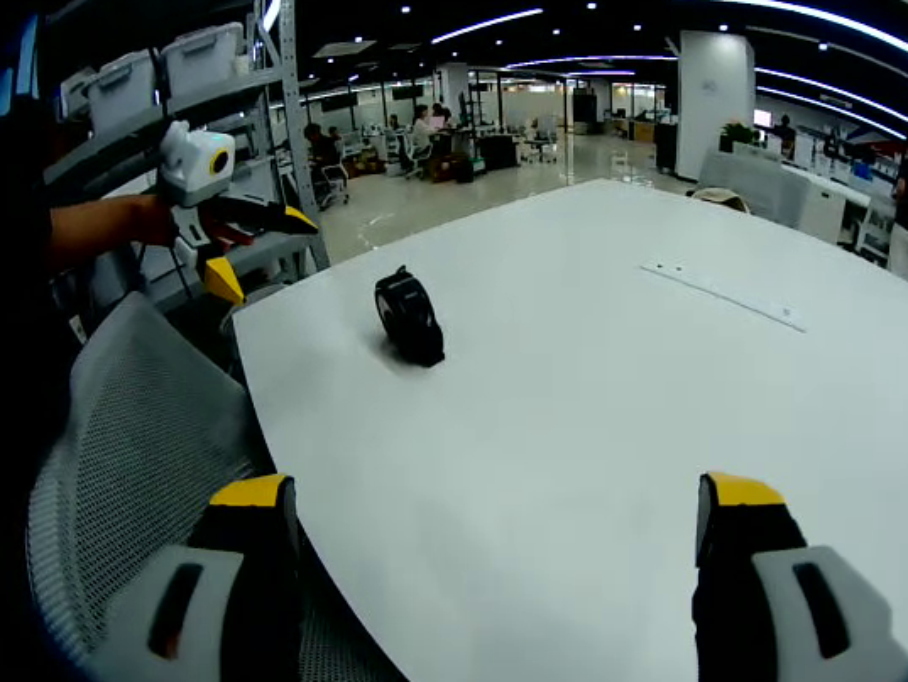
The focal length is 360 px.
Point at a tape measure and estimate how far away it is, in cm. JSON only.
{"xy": [411, 315], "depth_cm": 36.4}
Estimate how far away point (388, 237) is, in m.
3.009
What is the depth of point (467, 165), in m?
4.659
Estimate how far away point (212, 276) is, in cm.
23.1
